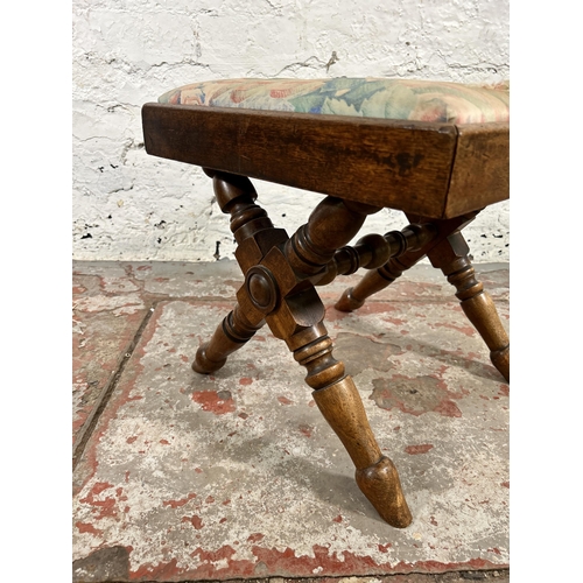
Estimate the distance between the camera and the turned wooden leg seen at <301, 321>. It's about 29 inches away.
